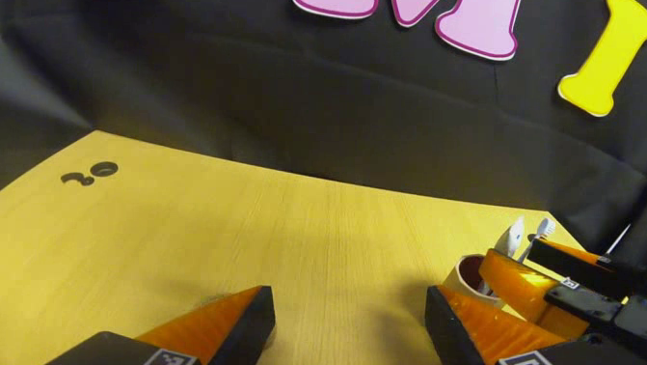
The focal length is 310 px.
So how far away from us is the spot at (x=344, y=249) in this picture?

42.6 cm.

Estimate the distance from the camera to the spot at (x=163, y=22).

37.7 cm.

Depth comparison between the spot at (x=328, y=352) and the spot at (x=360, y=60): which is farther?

The spot at (x=360, y=60).

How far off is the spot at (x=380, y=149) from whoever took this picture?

53.1 cm.

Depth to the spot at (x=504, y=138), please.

49.4 cm.

